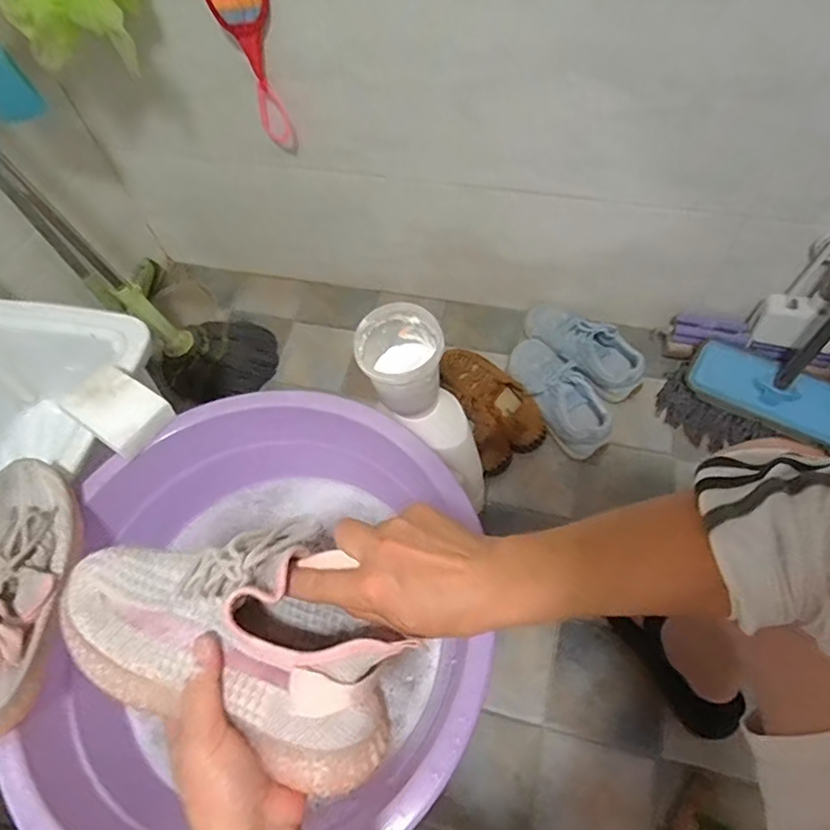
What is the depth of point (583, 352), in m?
0.947
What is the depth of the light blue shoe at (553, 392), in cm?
95.2
